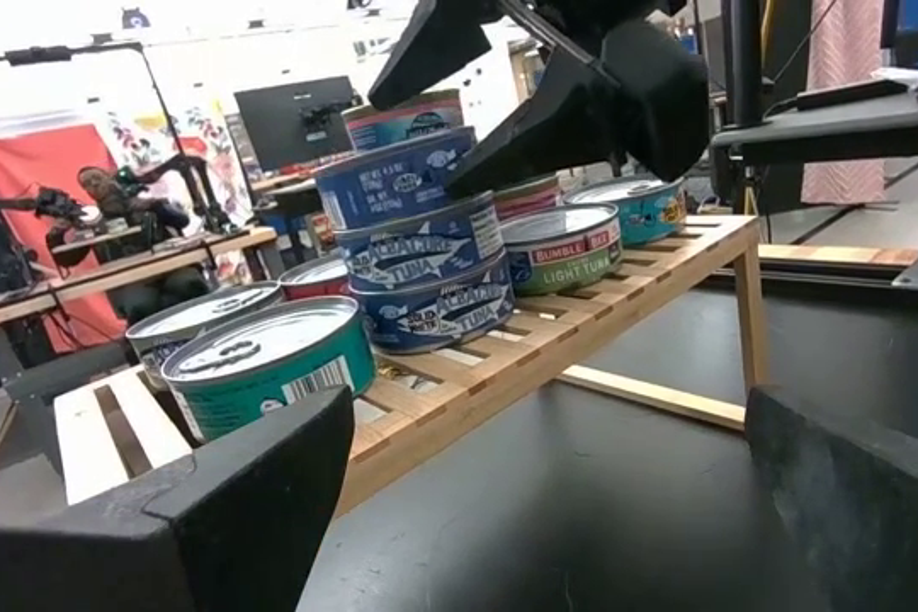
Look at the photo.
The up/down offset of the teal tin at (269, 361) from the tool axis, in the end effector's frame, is 34 millimetres down.
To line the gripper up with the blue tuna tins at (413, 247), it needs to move 51 millimetres left.
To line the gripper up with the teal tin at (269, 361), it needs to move 100 millimetres left.
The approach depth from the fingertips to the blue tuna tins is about 149 millimetres.
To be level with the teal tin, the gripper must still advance 94 millimetres.
